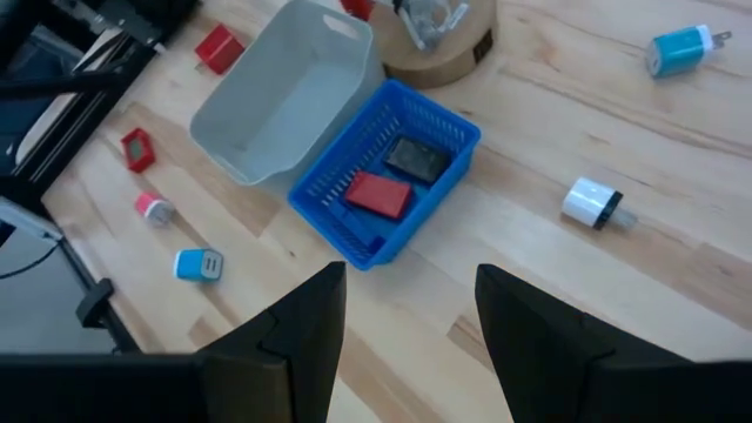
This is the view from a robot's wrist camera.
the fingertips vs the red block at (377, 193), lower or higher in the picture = lower
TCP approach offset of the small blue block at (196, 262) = 26.6 cm
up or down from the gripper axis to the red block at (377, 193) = down
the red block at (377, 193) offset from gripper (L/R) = 1.0 cm left
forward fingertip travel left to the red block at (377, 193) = 25.8 cm
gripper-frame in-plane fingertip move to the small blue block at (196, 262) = 20.4 cm left, 13.7 cm down
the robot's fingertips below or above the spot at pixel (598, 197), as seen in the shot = below
